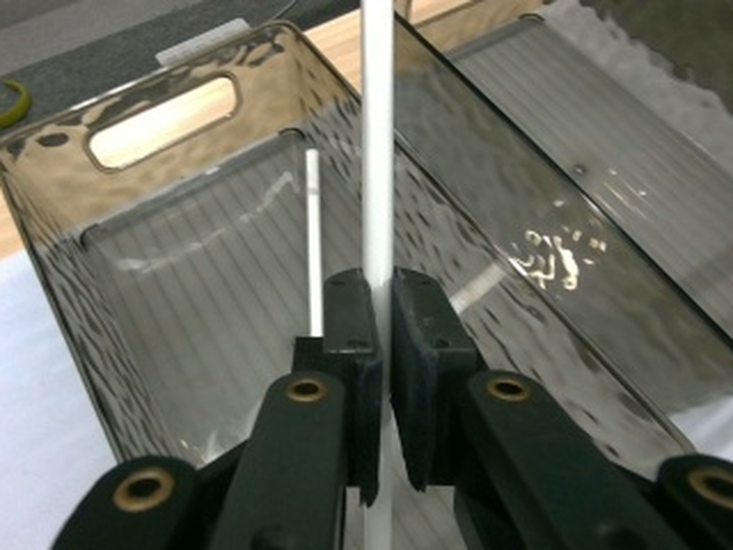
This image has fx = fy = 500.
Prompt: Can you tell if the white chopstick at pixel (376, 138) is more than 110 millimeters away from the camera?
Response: No.

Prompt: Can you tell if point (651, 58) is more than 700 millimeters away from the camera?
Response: No.

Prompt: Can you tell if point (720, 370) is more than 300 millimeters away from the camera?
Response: No.

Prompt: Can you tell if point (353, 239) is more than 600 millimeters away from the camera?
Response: No.

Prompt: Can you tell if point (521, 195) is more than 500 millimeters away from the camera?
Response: No.

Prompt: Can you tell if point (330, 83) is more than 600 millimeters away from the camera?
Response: No.

